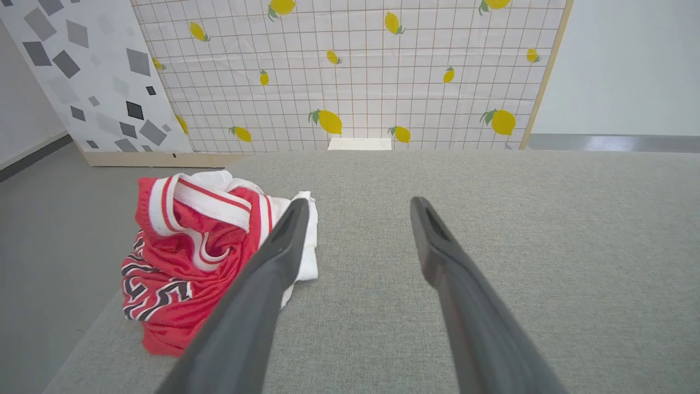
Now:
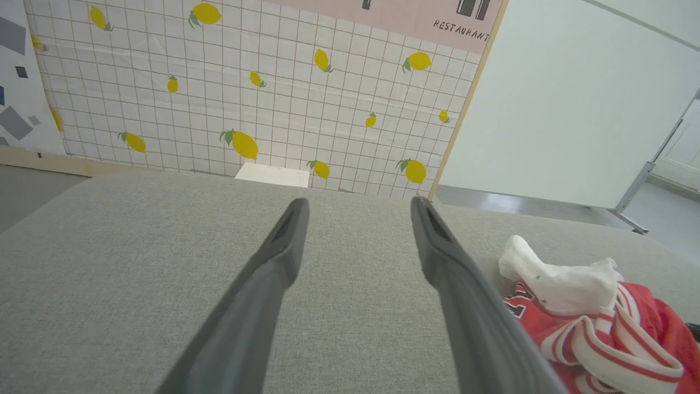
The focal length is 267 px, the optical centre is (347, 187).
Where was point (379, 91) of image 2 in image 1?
[455, 42]
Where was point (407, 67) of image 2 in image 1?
[484, 8]
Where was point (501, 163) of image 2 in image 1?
[609, 98]
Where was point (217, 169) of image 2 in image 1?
[309, 147]
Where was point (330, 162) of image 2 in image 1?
[410, 125]
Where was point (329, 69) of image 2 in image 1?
[400, 30]
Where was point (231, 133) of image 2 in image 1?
[317, 113]
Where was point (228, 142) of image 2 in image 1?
[316, 121]
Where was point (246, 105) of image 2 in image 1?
[327, 84]
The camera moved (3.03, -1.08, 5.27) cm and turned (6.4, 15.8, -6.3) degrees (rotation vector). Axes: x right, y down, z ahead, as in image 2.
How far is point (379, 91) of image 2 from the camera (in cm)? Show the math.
In image 1: (455, 42)
Lens distortion: small
Without the rotation = (455, 42) rotated by (-6.4, -15.8, 6.3) degrees = (385, 95)
Disparity in x = 385 − 379 = 6 px, too small to triangulate
Depth ≈ 82.5 cm
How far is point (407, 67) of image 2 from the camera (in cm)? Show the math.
In image 1: (484, 8)
Lens distortion: small
Without the rotation = (484, 8) rotated by (-6.4, -15.8, 6.3) degrees = (410, 73)
Disparity in y = 73 − 67 = 6 px, too small to triangulate
Depth ≈ 79.5 cm
